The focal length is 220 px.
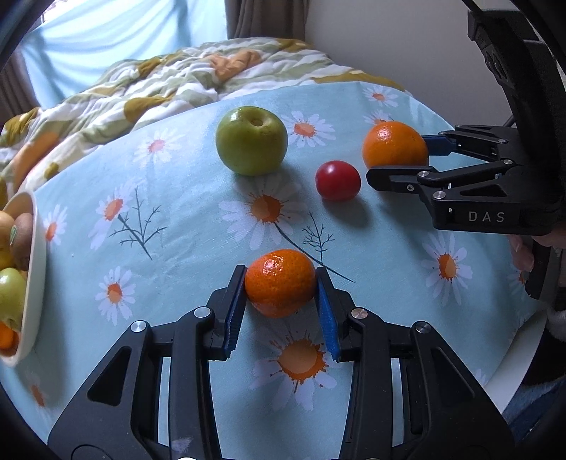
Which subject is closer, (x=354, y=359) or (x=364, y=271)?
(x=354, y=359)

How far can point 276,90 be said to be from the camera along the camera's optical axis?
239mm

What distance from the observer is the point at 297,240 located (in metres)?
0.144

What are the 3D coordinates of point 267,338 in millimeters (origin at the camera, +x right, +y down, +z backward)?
(-8, 70, -112)

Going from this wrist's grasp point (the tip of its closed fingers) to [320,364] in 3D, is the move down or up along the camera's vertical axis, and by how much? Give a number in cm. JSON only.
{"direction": "down", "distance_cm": 5.1}

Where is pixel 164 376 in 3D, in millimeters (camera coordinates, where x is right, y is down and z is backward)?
(-71, 97, -92)

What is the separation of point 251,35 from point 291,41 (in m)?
0.336

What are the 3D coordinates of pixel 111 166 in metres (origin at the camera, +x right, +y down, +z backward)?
(-0.173, -0.051, -0.169)

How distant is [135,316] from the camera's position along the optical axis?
109 mm

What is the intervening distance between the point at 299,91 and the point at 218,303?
25.2 cm

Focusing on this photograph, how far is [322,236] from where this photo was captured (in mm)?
146

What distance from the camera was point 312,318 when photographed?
119 millimetres

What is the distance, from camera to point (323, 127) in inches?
8.06

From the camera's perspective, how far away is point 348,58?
2.559ft

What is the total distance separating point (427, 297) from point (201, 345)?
0.491 feet

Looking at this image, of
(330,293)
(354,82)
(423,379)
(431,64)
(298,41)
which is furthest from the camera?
(298,41)

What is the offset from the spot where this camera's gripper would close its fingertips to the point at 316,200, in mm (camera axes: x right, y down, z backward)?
(26, -47, -30)

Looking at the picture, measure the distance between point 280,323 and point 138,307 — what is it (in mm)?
94

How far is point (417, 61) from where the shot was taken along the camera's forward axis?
496mm

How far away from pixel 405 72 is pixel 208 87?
685 mm

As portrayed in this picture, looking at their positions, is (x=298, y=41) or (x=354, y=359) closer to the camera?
(x=354, y=359)

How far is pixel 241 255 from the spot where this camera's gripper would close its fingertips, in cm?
2.8

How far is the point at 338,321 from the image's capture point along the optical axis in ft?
0.242

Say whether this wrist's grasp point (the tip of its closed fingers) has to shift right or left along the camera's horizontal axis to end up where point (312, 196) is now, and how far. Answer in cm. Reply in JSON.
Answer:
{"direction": "right", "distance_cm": 2.4}

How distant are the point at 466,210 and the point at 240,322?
0.396 feet

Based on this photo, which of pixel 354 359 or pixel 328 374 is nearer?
pixel 354 359

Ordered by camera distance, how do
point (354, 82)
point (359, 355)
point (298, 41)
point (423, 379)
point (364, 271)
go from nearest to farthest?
1. point (423, 379)
2. point (359, 355)
3. point (364, 271)
4. point (354, 82)
5. point (298, 41)
